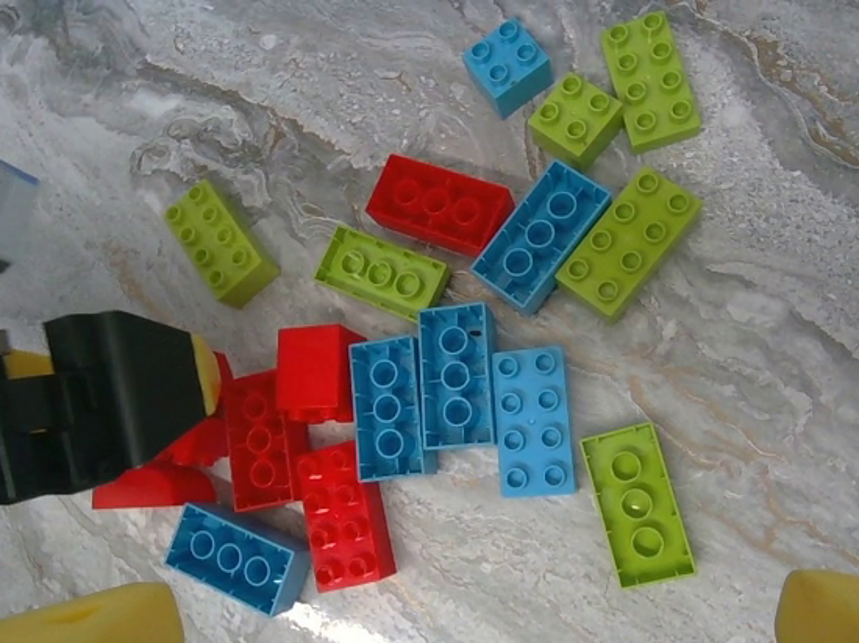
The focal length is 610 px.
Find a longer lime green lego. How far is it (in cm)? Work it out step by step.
Pixel: (402, 281)
Edge pixels: (370, 304), (395, 245)
Size in the image = sqrt((395 - 370)^2 + (304 - 245)^2) = 64 px
Physical size: about 3.2 cm
Distance from the camera = focal length * physical size / size in the image = 610 * 3.2 / 64 = 30.5 cm
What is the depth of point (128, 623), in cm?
8.1
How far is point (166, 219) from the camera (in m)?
0.329
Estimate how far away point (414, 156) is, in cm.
31.8
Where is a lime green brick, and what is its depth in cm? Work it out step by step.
Pixel: (648, 217)
Edge pixels: (583, 300), (674, 183)
Size in the image = sqrt((674 - 583)^2 + (300 - 183)^2) = 148 px
Physical size: about 6.5 cm
Distance from the camera = focal length * physical size / size in the image = 610 * 6.5 / 148 = 26.8 cm
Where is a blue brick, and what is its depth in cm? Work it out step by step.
Pixel: (520, 261)
Edge pixels: (500, 293), (588, 178)
Size in the image = sqrt((588 - 500)^2 + (293 - 178)^2) = 145 px
Physical size: about 6.4 cm
Distance from the camera = focal length * physical size / size in the image = 610 * 6.4 / 145 = 26.9 cm
